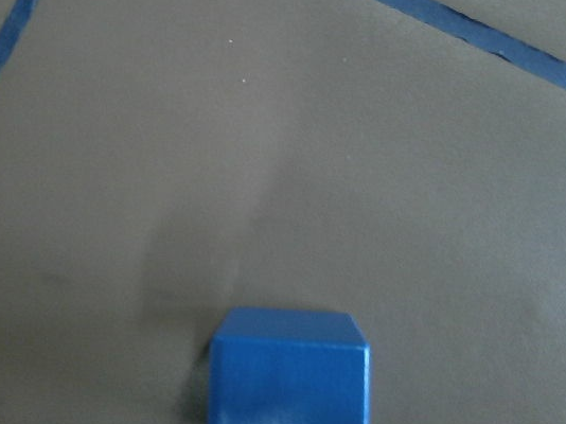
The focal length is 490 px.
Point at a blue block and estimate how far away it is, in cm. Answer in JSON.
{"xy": [292, 371], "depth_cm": 15.1}
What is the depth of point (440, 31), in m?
0.203
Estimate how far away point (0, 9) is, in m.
0.216
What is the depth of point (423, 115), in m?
0.201
